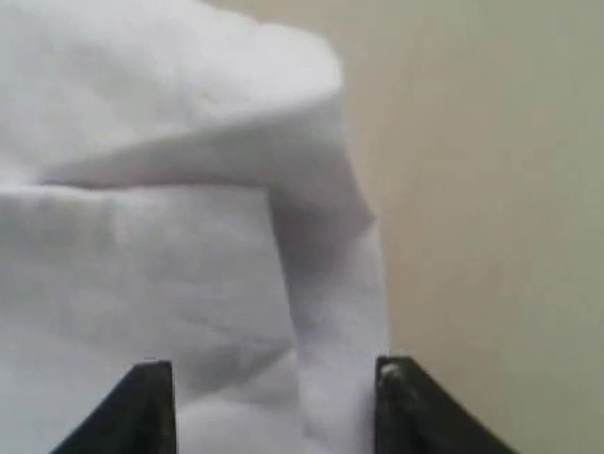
**Question:** Is the surface at <199, 225> less than 20 centimetres from the camera?
**Answer:** yes

**Question:** What is the depth value of the surface at <464, 47>?
**Answer:** 11.5 centimetres

**Question:** distance the surface at <97, 197> and the surface at <283, 47>
**Answer:** 4.3 centimetres

**Question:** What is the distance between the camera and the surface at <561, 181>?
**Answer:** 11.9 centimetres

**Question:** How far into the scene is the surface at <110, 31>, counting from the camera?
**Answer:** 11.8 centimetres

**Question:** Give me the range from the camera to the surface at <283, 47>.
**Answer:** 11.6 centimetres

